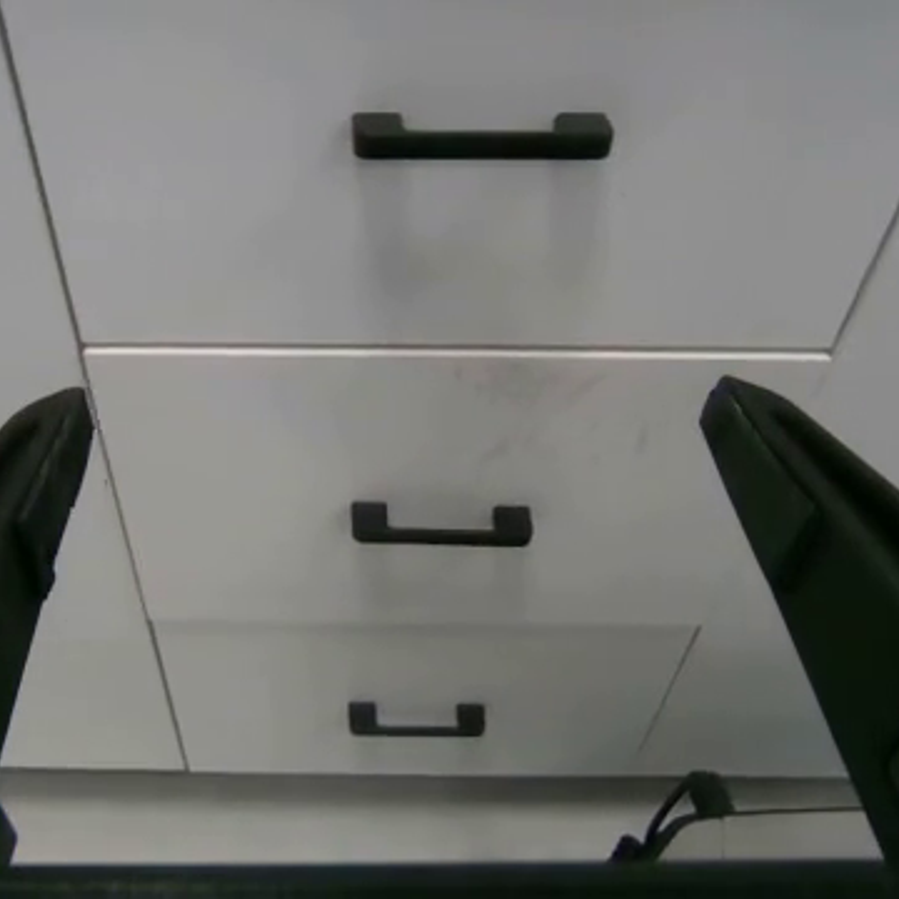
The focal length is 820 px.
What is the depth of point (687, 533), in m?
0.486
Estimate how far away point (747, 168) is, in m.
0.346
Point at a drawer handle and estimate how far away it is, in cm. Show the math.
Location: (578, 138)
Endpoints: (353, 136), (613, 136)
Size in the image = 613 - 353 = 260 px
True size: about 10.2 cm
Distance = focal length * true size / size in the image = 820 * 10.2 / 260 = 32.2 cm
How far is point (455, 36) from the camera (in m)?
0.312
